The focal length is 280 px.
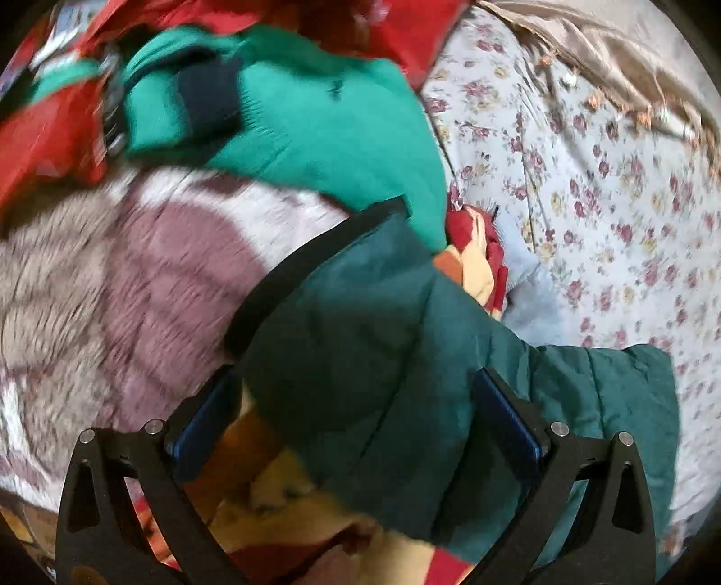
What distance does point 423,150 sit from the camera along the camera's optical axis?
197 millimetres

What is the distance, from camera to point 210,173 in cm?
9.8

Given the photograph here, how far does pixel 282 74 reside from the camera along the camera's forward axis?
119mm

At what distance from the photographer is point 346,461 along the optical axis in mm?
82

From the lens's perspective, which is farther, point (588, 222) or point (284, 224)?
point (588, 222)

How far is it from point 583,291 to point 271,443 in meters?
0.362

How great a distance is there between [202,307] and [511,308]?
0.792 ft

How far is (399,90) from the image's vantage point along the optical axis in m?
0.203

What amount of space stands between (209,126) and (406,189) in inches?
4.83

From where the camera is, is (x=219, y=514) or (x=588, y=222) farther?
(x=588, y=222)

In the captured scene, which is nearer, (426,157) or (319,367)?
(319,367)

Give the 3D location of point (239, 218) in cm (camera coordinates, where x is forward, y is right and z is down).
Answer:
(10.4, -4.8, -3.1)

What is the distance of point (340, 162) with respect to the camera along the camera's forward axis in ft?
0.440

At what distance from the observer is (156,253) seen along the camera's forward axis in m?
0.079

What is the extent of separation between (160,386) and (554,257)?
0.369 metres

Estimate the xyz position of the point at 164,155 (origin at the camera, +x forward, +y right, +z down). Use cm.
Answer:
(8.1, -7.7, -5.6)

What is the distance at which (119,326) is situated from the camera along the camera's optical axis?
0.218ft

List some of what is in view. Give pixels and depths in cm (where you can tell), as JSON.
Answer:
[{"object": "mauve-and-white knit", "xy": [135, 279], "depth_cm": 7.3}, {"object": "bright green sweater", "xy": [289, 117], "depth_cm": 11.2}, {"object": "green jacket", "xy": [383, 342]}]
